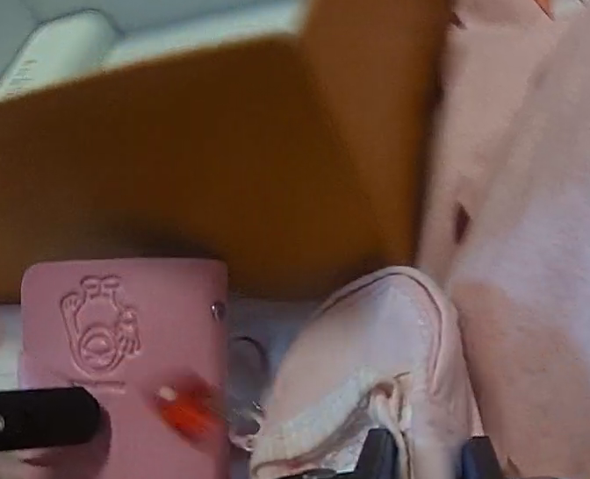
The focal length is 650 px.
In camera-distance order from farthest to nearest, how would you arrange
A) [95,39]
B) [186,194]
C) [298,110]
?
[95,39], [186,194], [298,110]

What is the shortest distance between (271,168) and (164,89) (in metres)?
0.040

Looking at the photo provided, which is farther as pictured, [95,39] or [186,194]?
[95,39]

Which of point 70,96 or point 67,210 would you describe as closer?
point 70,96

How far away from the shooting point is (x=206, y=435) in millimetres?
202

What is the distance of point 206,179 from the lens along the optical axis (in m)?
0.204

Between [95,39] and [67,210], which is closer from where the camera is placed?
[67,210]

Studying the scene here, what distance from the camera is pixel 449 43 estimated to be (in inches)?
11.23

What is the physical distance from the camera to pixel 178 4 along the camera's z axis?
0.417 metres

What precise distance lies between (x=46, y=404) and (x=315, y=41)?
13.1 cm

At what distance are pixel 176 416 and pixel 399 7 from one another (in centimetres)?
16.0

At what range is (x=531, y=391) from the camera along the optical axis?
16.7 centimetres

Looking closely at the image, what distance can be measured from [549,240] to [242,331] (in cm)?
12.8

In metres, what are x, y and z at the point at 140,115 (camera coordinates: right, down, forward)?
(-0.046, -0.036, 0.186)

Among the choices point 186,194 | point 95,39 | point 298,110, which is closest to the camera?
point 298,110

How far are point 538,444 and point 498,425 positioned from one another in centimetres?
1.5

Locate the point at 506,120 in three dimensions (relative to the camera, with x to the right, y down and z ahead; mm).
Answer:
(81, -48, 247)

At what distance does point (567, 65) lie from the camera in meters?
0.191

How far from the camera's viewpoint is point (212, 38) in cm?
40.2

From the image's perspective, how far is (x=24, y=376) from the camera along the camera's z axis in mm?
221

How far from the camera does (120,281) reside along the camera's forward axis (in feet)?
0.724

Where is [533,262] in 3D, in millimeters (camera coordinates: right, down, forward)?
(65, 6, 174)

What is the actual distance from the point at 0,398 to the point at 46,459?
1.73 inches
